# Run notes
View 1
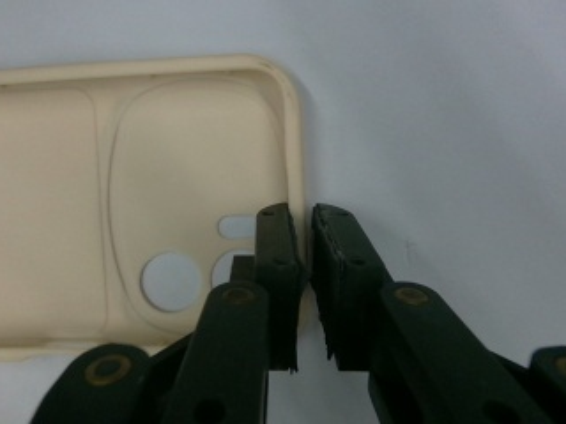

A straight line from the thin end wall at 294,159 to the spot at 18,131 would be 8.2 centimetres long.
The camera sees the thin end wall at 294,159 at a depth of 10.7 centimetres.
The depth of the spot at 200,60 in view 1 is 10.6 centimetres.
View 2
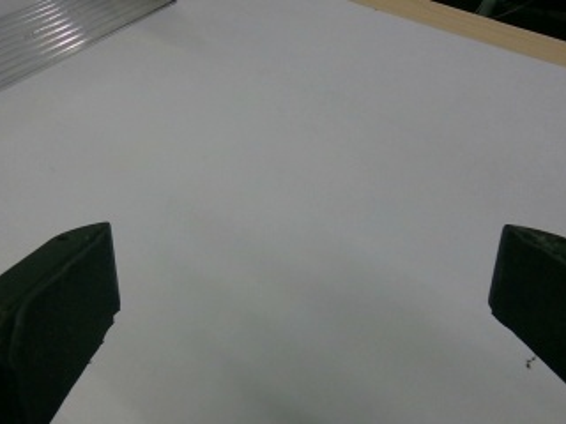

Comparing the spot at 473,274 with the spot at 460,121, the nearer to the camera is the spot at 473,274.
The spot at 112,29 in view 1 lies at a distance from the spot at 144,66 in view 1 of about 1.7 centimetres.
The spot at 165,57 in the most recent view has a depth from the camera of 29.7 centimetres.
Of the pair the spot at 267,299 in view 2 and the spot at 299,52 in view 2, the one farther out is the spot at 299,52 in view 2.
